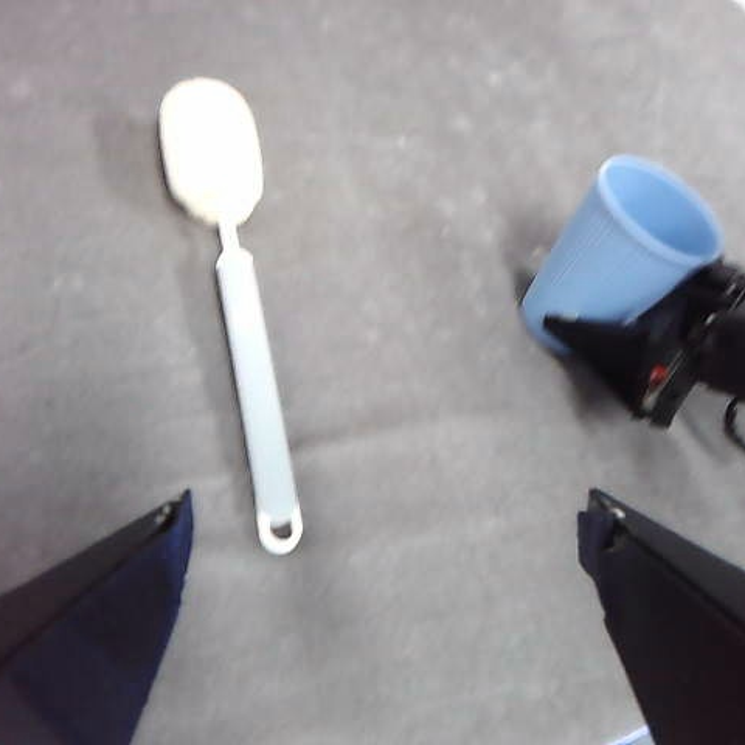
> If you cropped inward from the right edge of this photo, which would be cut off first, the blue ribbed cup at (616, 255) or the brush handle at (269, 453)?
the blue ribbed cup
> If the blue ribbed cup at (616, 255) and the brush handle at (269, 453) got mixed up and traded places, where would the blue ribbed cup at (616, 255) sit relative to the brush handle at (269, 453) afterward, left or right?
left
